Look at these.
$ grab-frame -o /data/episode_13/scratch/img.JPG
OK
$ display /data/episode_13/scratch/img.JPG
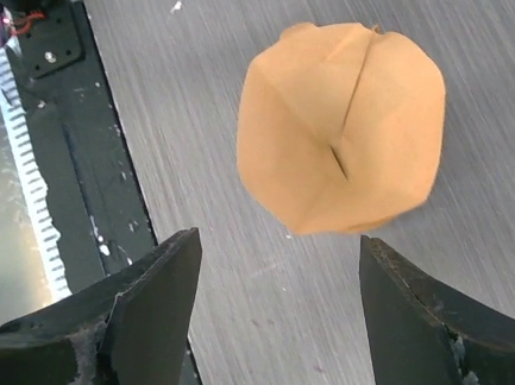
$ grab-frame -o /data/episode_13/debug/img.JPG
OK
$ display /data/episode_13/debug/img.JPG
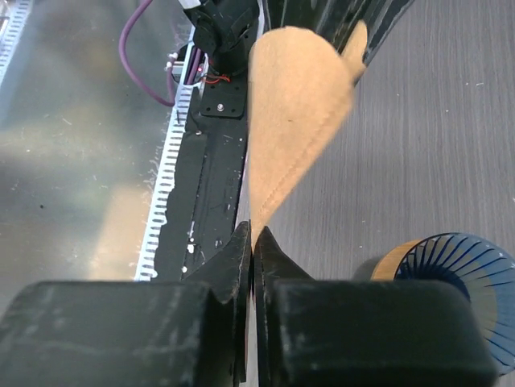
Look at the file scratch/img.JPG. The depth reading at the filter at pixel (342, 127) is 28.7 centimetres.
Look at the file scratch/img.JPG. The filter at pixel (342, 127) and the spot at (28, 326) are 23.6 centimetres apart.
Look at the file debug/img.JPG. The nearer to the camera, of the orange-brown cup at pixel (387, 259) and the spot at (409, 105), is the orange-brown cup at pixel (387, 259).
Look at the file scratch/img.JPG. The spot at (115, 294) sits 9.4 centimetres from the camera.
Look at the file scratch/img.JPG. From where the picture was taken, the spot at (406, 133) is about 23.8 centimetres away.
